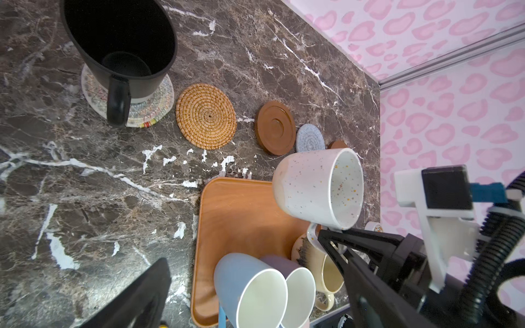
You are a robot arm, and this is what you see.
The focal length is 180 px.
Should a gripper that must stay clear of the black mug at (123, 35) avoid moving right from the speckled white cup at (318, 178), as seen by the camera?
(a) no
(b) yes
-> (a)
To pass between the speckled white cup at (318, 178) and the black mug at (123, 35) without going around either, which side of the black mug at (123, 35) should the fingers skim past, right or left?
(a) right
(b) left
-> (a)
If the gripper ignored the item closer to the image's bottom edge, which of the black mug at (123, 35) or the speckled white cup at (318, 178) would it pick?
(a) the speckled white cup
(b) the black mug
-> (b)
